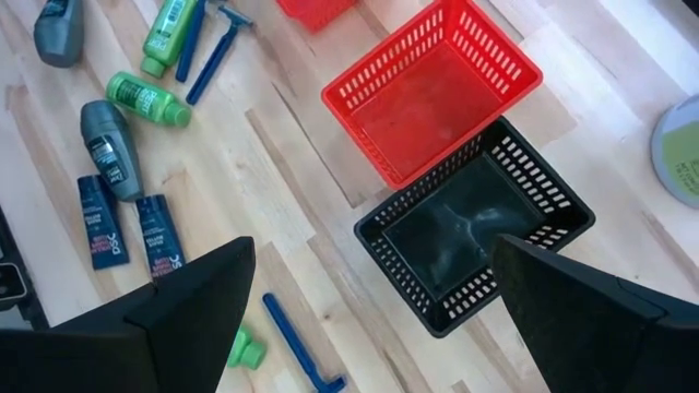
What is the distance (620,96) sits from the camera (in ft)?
1.06

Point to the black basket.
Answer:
[474, 236]

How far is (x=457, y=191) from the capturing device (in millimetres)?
335

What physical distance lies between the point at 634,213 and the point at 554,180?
99 mm

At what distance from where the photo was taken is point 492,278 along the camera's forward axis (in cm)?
29.9

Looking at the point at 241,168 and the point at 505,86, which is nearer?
the point at 505,86

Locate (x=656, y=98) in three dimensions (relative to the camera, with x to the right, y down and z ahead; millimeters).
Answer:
(279, -87, 318)

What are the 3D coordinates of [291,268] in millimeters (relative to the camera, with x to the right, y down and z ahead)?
(-57, 73, 358)

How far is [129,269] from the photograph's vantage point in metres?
0.39

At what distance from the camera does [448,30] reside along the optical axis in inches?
13.37

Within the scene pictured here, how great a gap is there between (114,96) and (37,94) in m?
0.14

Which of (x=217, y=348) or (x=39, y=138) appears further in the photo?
(x=39, y=138)

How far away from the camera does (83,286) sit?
39.7 cm

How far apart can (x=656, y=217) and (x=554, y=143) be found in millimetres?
105

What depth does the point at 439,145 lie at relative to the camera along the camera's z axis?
1.131 feet

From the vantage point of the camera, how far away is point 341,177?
361 millimetres

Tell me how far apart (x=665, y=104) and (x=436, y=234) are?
0.772 ft

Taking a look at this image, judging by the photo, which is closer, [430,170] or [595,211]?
[430,170]
